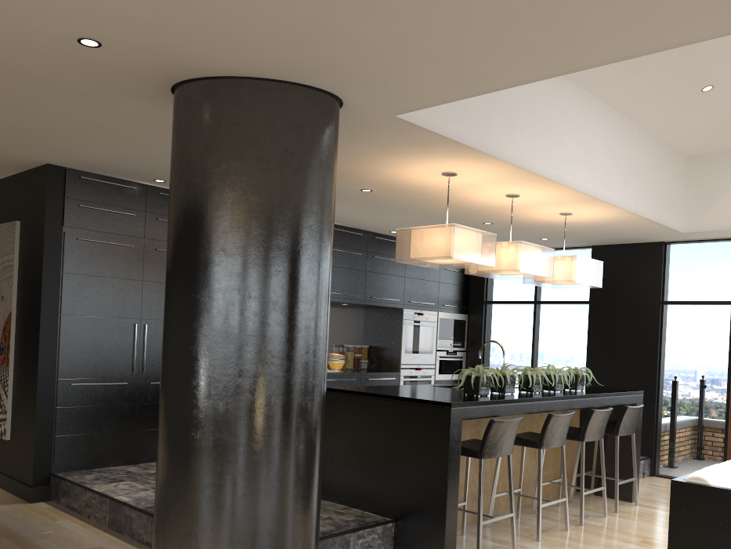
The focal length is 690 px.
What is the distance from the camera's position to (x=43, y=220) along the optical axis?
5695mm

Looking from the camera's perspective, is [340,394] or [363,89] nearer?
[363,89]

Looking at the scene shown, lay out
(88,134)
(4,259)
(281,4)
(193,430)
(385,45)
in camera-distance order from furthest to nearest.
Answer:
(4,259) → (88,134) → (193,430) → (385,45) → (281,4)

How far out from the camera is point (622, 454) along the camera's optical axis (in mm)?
6524

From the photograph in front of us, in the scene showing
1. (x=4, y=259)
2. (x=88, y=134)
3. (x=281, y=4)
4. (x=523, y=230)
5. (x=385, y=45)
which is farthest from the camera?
(x=523, y=230)

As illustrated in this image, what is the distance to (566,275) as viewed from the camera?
631 centimetres

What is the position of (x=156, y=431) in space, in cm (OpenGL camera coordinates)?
(-192, -144, -626)

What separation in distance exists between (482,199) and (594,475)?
2806 mm

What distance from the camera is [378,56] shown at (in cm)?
323

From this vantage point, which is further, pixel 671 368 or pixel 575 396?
pixel 671 368

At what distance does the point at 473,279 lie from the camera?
983 cm

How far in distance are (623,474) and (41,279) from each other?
5498 mm

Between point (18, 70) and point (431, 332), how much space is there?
639cm

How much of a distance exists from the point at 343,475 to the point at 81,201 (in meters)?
3.15

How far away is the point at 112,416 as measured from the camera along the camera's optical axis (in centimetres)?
597

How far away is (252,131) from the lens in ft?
11.7

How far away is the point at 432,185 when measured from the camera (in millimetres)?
5783

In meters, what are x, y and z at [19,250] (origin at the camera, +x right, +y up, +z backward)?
(-2.96, 0.20, -6.01)

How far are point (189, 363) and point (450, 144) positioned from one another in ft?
7.26

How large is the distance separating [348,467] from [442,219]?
3.24 metres

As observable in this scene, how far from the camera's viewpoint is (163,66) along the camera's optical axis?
350 centimetres

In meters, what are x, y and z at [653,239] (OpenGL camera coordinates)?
(3.30, 0.40, -7.95)

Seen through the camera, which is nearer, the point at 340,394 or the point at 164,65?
the point at 164,65
